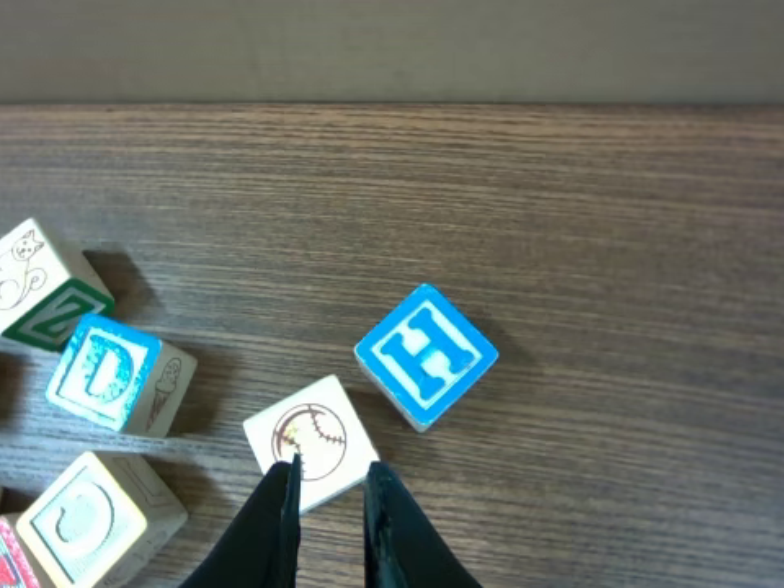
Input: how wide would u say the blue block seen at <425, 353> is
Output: roughly 3.0cm
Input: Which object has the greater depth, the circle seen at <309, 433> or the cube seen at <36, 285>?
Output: The cube, I'd say.
